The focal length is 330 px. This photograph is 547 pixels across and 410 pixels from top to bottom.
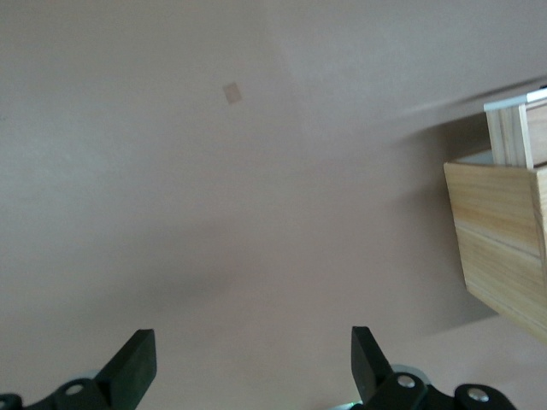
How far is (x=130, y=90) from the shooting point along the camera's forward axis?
53.5 cm

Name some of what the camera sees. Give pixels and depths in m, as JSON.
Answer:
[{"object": "cabinet", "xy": [504, 238], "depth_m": 0.471}]

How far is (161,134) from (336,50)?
0.319 metres

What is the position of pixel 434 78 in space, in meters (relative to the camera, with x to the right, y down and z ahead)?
(0.266, -0.219, 0.552)

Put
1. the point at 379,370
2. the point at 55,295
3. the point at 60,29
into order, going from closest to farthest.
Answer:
the point at 379,370 < the point at 60,29 < the point at 55,295

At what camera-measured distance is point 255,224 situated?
588 millimetres

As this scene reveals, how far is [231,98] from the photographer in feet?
1.785

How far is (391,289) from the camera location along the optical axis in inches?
24.60

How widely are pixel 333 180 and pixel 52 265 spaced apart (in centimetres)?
52.2

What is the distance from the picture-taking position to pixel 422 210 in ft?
1.963

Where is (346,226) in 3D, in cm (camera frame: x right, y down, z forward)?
(12.7, 3.3, 59.8)

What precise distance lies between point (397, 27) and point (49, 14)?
21.57 inches

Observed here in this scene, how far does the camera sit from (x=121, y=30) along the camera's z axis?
0.518 m

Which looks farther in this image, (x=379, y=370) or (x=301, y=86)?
(x=301, y=86)

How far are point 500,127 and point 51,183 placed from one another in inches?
27.52

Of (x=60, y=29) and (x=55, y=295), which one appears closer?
(x=60, y=29)

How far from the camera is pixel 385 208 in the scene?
23.40 inches

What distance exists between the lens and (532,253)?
16.65 inches
